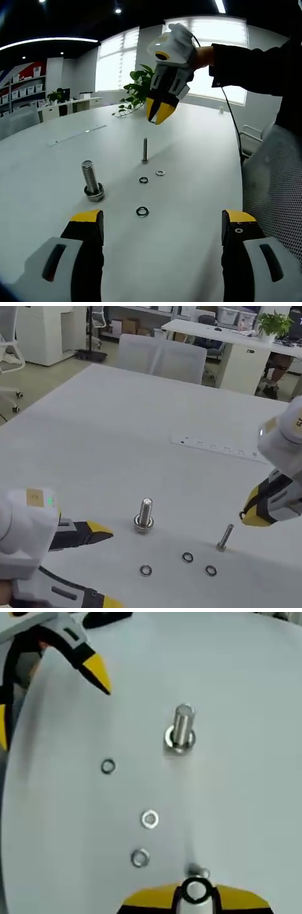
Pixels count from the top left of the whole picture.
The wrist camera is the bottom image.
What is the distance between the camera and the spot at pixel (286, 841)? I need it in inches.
Somewhere near 8.2 in.
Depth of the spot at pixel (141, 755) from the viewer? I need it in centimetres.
The depth is 26.0 cm.
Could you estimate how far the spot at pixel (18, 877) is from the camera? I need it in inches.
The spot at pixel (18, 877) sits about 7.9 in away.
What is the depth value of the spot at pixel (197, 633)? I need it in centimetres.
That's 38.1 cm.
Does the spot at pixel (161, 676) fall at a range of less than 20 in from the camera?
yes
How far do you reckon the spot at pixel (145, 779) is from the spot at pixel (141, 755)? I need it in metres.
Around 0.032 m.
